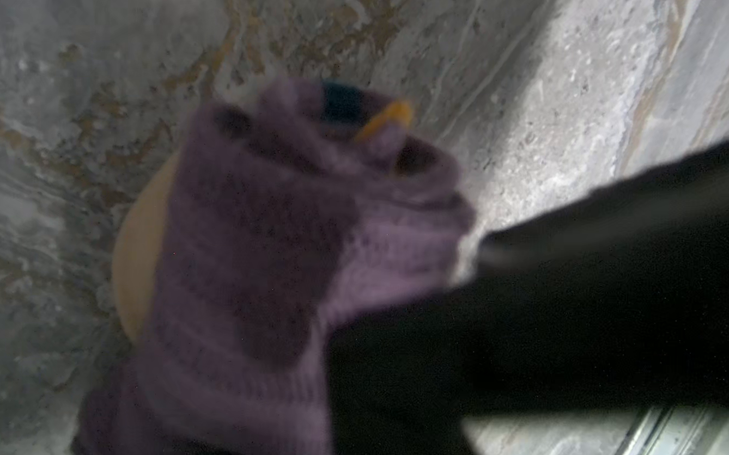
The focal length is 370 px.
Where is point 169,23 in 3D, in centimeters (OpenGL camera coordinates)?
(-3.9, 3.8, -6.6)

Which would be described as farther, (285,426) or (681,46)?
(681,46)

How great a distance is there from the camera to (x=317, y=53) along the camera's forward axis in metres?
0.08

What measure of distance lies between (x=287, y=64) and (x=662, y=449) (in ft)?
0.94

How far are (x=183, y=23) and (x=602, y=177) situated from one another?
139 millimetres

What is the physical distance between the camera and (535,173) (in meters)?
0.13

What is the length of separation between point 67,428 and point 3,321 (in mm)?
34

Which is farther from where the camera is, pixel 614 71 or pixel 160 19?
pixel 614 71

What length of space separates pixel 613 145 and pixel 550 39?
46mm

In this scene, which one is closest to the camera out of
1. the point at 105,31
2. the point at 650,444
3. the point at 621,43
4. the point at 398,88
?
the point at 105,31

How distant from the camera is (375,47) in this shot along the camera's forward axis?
8.7 cm

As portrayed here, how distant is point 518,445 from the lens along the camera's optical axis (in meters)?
0.18

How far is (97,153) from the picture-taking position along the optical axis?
6.7cm

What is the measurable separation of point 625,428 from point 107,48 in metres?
0.27

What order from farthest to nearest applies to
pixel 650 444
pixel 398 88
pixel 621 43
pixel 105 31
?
pixel 650 444
pixel 621 43
pixel 398 88
pixel 105 31

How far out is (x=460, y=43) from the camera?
0.10 meters

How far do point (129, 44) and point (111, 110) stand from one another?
0.51 inches

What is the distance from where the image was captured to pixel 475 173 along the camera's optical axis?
0.378 feet

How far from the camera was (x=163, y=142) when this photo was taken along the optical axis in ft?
0.24

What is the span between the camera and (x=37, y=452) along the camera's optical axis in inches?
3.31

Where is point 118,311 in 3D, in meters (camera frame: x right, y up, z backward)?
(-0.059, -0.019, -0.079)

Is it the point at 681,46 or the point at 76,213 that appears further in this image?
the point at 681,46

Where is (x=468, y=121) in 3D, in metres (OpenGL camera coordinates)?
(0.027, 0.028, -0.107)
